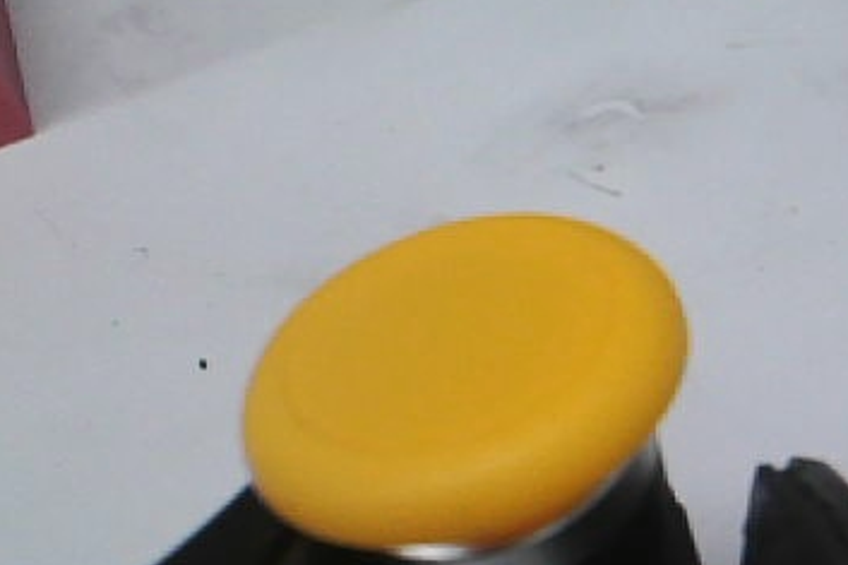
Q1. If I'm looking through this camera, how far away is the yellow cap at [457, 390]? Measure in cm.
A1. 9.6 centimetres

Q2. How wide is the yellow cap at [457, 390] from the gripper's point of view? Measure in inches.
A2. 1.4 inches

